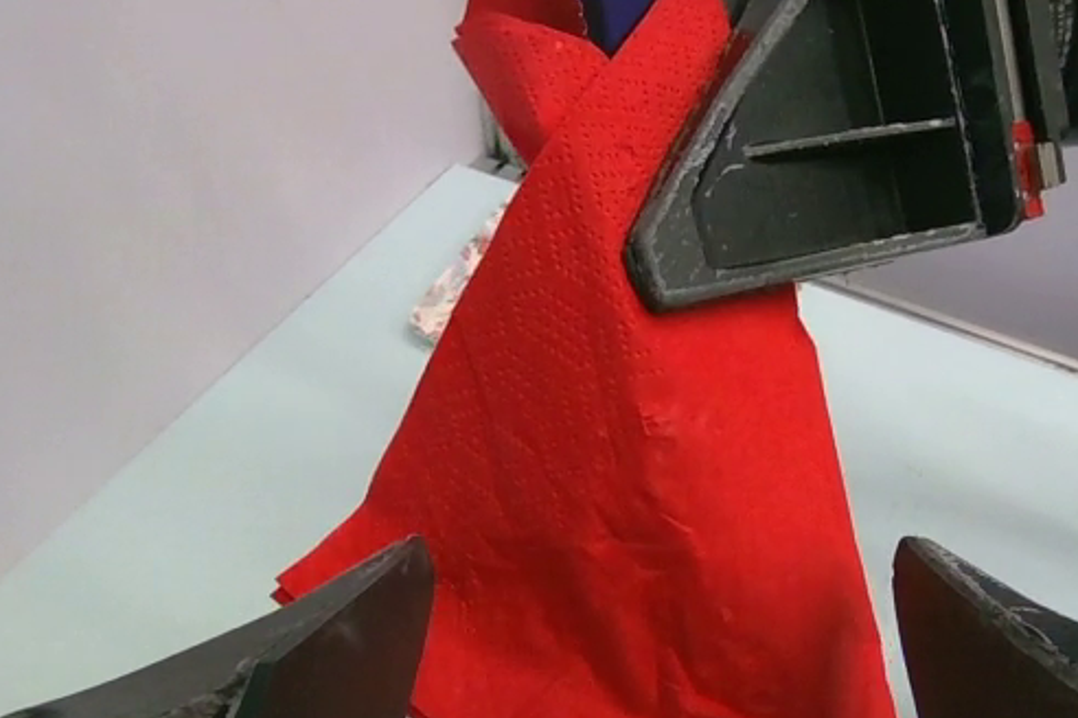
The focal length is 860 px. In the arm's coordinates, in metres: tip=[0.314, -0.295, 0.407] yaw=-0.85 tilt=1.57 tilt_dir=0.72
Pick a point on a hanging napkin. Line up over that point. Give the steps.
Hanging napkin: pixel (643, 522)
Where the gripper would land: (658, 561)
Error right in the picture ≈ -0.004 m
Error up in the picture ≈ 0.002 m
Picture right, in the arm's axes = (cos(yaw), sin(yaw)) = (cos(-0.85), sin(-0.85)) = (0.660, -0.751)
Picture up, in the arm's axes = (-sin(yaw), cos(yaw)) = (0.751, 0.660)
Move = error right × picture right + error up × picture up = -0.004 × (0.660, -0.751) + 0.002 × (0.751, 0.660) = (-0.001, 0.004) m
New position = tip + move = (0.314, -0.295) + (-0.001, 0.004) = (0.313, -0.291) m
Distance to move = √((-0.001)² + 0.004²) = 0.004 m
Lined up before moving (within 0.02 m)? 0.004 < 0.02, so yes
